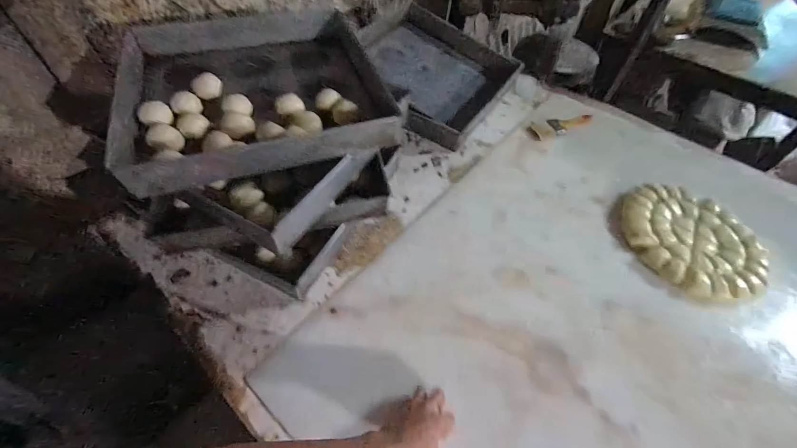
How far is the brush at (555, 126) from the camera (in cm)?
95.5
